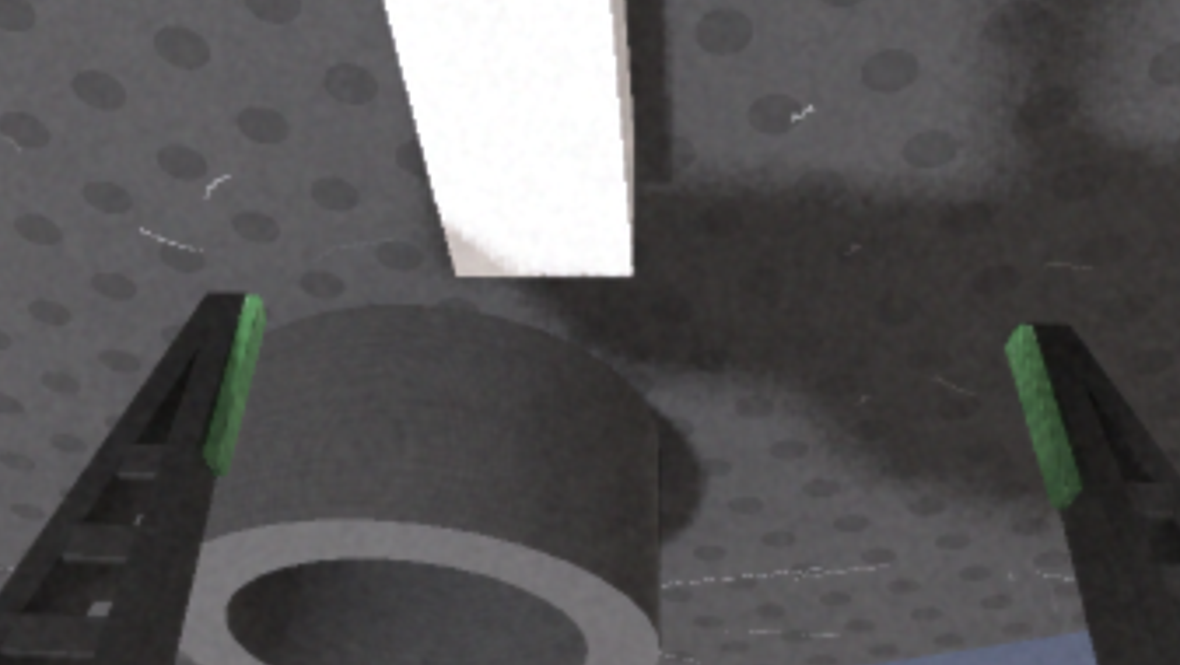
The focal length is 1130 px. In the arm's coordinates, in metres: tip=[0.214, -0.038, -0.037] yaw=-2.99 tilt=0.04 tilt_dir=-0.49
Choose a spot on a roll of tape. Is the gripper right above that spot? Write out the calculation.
Roll of tape: at (446, 484)
Where the gripper would land: (641, 10)
Offset right in the image ≈ -0.029 m
Offset up in the image ≈ -0.079 m
Image right, in the arm's axes = (cos(yaw), sin(yaw)) = (cos(-2.99), sin(-2.99)) = (-0.989, -0.151)
Image up, in the arm's axes = (-sin(yaw), cos(yaw)) = (0.151, -0.989)
Move = offset right · image right + offset up · image up = -0.029 · (-0.989, -0.151) + (-0.079) · (0.151, -0.989) = (0.017, 0.083) m
Target = tip + move = (0.214, -0.038) + (0.017, 0.083) = (0.231, 0.045) m
Distance to move = √(0.017² + 0.083²) = 0.085 m
Lined up (within 0.02 m)? 0.085 ≥ 0.02, so no
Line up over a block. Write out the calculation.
Block: at (516, 36)
Where the gripper would land: (641, 10)
Offset right in the image ≈ -0.018 m
Offset up in the image ≈ 0.017 m (measured in the arm's xy plane; from this camera angle, the point appears below the landing spot)
Image right, in the arm's axes = (cos(yaw), sin(yaw)) = (cos(-2.99), sin(-2.99)) = (-0.989, -0.151)
Image up, in the arm's axes = (-sin(yaw), cos(yaw)) = (0.151, -0.989)
Move = offset right · image right + offset up · image up = -0.018 · (-0.989, -0.151) + 0.017 · (0.151, -0.989) = (0.020, -0.014) m
Target = tip + move = (0.214, -0.038) + (0.020, -0.014) = (0.234, -0.052) m
Distance to move = √(0.020² + (-0.014)²) = 0.024 m
Lined up already (within 0.02 m)? 0.024 ≥ 0.02, so no
